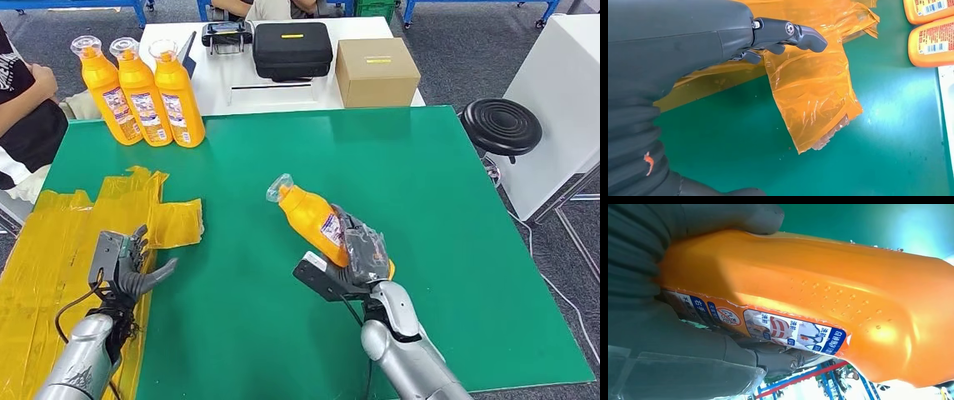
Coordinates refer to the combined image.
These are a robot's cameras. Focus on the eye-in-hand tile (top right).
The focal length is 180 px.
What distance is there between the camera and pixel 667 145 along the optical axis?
14.9 centimetres

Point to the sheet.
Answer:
(812, 90)

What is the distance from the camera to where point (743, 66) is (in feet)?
0.592
